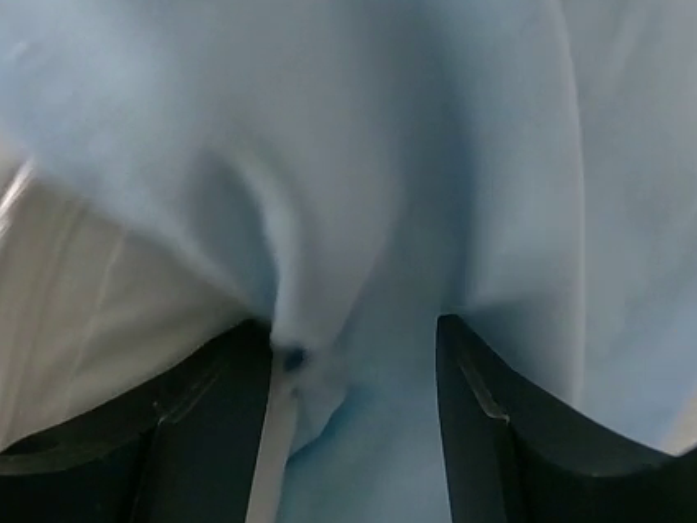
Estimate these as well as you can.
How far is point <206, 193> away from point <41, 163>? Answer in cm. 2.5cm
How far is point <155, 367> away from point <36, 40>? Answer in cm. 6.1cm
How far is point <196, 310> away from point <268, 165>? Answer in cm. 3.4cm
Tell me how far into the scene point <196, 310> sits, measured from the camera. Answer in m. 0.124m
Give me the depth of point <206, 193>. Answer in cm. 10.6cm
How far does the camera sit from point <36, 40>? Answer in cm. 9.3cm
